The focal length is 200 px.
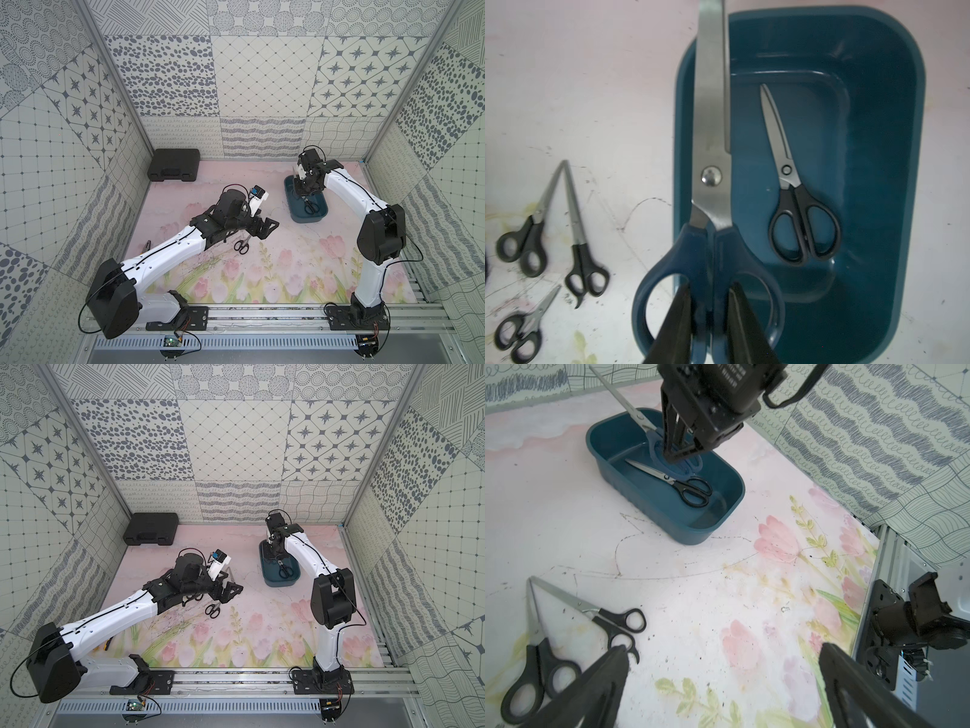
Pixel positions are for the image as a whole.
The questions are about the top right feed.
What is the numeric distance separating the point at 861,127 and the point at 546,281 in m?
0.377

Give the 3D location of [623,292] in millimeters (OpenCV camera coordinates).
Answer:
(-124, 121, 231)

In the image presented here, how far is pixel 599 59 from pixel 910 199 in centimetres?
29.4

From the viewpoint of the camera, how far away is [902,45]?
0.464ft

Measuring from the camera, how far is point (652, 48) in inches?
7.88

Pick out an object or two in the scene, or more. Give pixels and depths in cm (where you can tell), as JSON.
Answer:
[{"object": "blue-handled scissors", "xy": [712, 176]}, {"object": "teal storage box", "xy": [913, 158], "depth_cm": 14.6}]

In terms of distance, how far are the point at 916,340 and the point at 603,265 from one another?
340 mm

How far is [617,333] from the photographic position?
23.7cm

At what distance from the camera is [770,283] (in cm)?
8.8

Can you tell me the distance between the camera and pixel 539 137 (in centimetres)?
21.1

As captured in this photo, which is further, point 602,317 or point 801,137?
point 602,317

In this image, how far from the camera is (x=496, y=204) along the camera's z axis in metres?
0.221

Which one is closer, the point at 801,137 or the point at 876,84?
the point at 876,84

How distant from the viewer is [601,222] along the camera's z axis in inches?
8.72

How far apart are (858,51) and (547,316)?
417 millimetres

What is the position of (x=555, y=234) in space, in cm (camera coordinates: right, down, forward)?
(-20.7, 5.8, 22.4)

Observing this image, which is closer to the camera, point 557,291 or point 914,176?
point 914,176

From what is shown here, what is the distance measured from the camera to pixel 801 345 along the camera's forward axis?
0.178m
